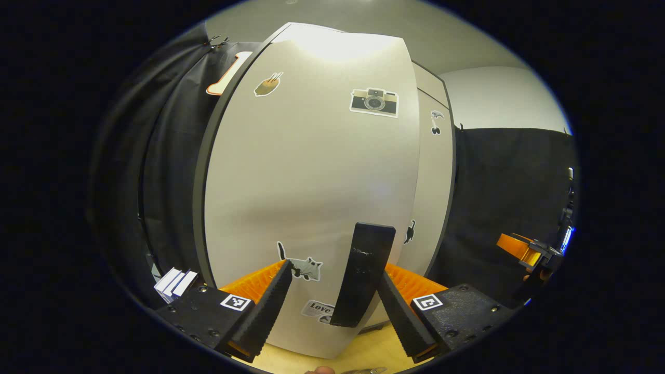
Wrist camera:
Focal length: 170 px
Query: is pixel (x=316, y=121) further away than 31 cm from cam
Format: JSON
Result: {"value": false}
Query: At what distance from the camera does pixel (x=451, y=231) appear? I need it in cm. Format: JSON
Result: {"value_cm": 72.6}
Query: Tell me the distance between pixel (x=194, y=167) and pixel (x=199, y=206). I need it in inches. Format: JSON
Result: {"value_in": 15.4}
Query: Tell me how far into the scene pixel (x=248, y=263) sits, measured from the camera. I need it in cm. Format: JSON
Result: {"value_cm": 16.1}
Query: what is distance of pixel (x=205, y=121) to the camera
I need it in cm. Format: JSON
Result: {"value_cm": 39.3}
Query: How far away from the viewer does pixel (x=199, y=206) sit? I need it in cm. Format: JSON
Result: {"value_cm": 16.0}
